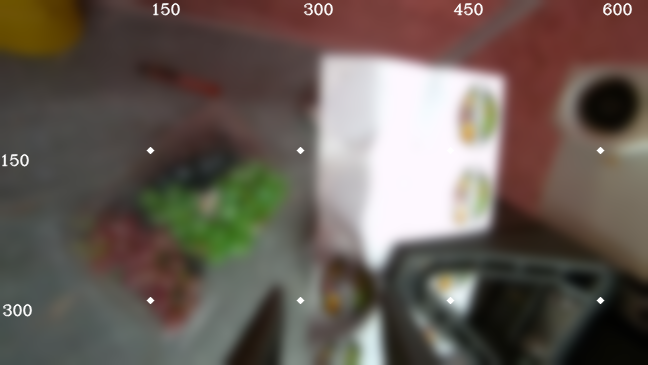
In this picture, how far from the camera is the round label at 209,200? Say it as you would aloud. twenty-six centimetres
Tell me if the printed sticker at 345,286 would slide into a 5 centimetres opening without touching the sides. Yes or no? yes
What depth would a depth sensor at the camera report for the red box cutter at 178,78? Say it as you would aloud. thirty-seven centimetres
